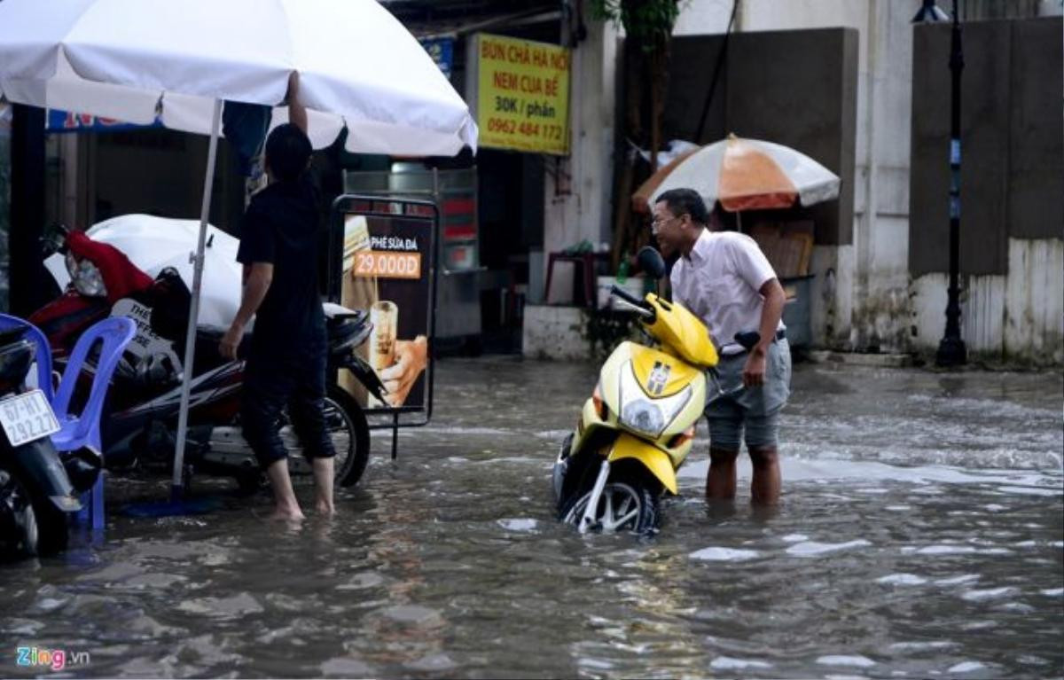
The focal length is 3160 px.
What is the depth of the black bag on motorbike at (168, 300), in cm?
1589.8
